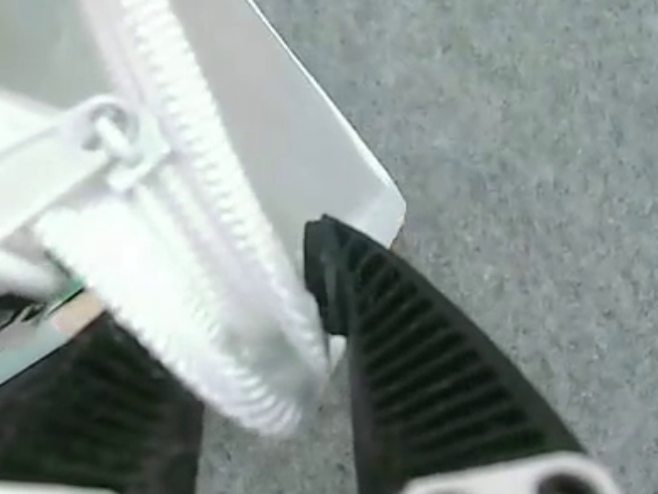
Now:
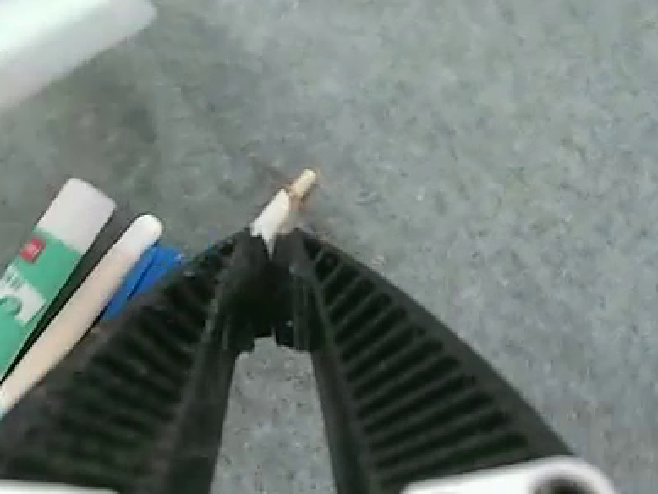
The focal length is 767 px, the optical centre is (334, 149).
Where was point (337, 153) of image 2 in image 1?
[427, 205]
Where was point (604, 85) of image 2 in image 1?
out of view
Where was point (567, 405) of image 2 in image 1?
out of view
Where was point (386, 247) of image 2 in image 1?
hidden
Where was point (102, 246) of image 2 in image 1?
hidden
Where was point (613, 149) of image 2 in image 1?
out of view
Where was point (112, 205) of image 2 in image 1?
hidden
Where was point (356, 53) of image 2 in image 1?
[474, 118]
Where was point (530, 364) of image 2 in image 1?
hidden
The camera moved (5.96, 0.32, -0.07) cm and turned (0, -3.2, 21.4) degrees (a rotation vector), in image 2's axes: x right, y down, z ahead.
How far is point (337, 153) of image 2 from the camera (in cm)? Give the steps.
Match in image 1: (427, 205)
Lens distortion: small
With the camera's turn undone = (427, 205) rotated by (0, 3.2, -21.4) degrees = (484, 159)
Disparity in x = 484 − 337 = 147 px
Pixels from centre = 484 − 334 = 150 px
Depth = (focal length × move right − pixels from centre × move ahead) ÷ disparity = (767 × 5.96 − 150 × (-0.07)) ÷ 147 = (4571.32 − (-10.5)) ÷ 147 = 4581.82 ÷ 147 = 31.2 cm
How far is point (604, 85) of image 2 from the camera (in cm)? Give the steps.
Match in image 1: out of view, so can't triangulate
Depth ≈ 35.1 cm
